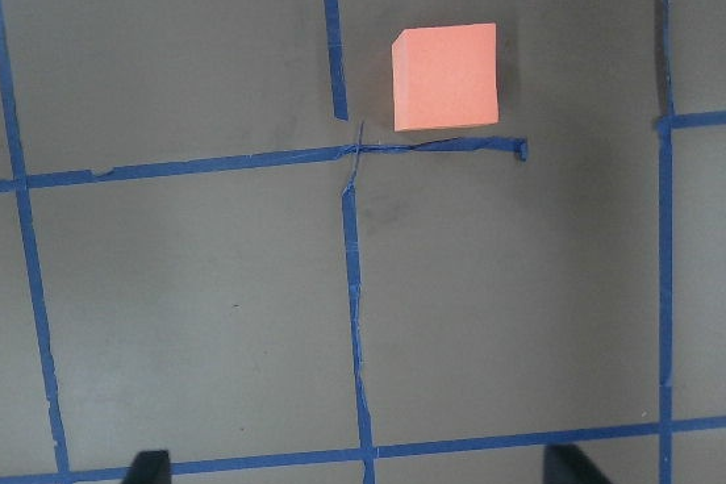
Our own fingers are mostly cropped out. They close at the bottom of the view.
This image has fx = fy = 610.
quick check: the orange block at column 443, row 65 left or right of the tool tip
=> right
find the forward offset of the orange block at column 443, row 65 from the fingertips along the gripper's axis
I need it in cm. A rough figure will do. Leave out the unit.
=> 25
